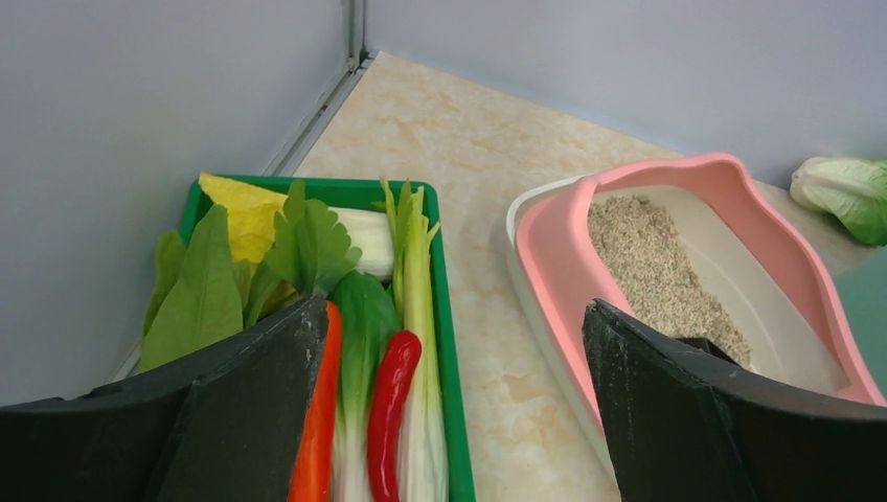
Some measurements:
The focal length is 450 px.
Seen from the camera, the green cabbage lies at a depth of 25 in.
